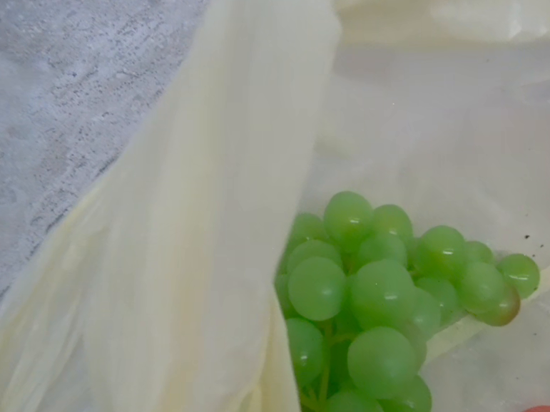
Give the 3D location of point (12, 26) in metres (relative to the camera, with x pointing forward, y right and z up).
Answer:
(0.278, -0.138, 0.087)

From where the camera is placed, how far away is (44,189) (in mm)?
225

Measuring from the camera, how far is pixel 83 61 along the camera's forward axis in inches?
10.49

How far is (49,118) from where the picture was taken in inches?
9.68

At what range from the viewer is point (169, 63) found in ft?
0.88

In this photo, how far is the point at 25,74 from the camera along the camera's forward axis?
0.26 meters

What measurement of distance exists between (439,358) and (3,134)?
21.9 cm

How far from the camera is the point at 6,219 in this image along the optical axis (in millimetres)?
216

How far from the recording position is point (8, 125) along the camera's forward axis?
0.797 feet

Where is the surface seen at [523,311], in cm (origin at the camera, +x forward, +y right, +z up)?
(19.8, 10.9, -4.3)

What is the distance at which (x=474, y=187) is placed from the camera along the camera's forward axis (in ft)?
0.76

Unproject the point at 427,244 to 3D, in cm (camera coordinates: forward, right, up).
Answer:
(17.6, 5.8, -1.4)

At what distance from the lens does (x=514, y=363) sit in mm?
187
